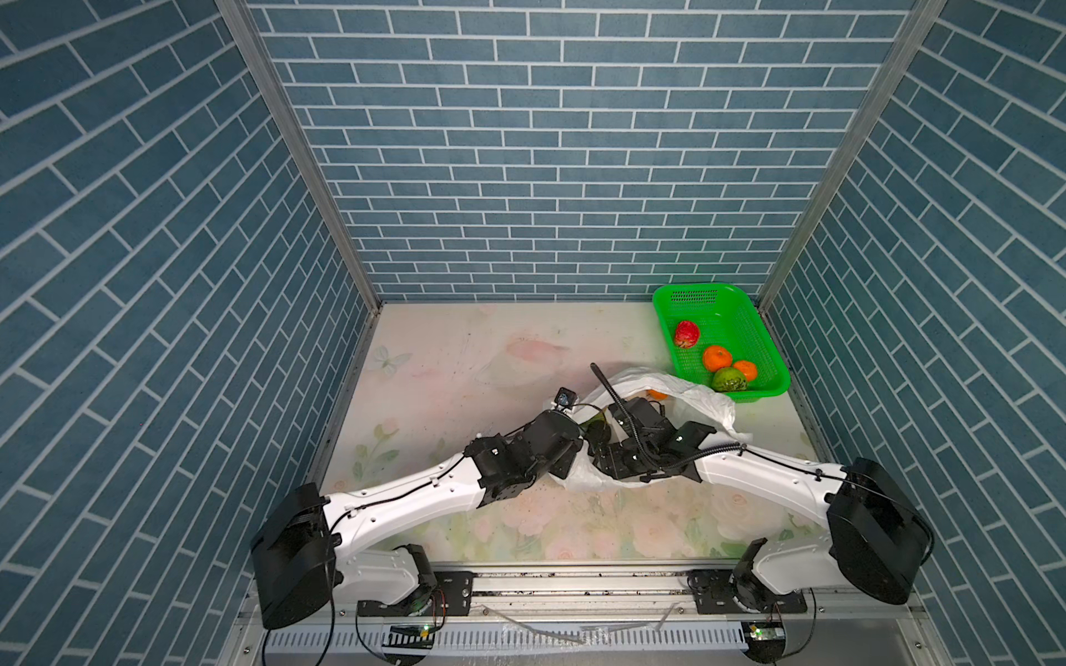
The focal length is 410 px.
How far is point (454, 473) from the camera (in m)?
0.52
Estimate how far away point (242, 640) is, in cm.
70.7
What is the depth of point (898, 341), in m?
0.79
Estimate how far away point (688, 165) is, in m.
0.95
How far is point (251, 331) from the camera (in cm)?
77.1
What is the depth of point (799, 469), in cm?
49.9
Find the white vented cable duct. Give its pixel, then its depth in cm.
(593, 639), 71.3 cm
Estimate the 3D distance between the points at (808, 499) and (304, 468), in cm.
98.4
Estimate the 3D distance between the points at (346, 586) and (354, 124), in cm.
87.4
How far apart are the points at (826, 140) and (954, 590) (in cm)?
89.6
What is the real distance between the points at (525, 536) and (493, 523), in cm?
7.3
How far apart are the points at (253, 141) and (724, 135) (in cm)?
95.4
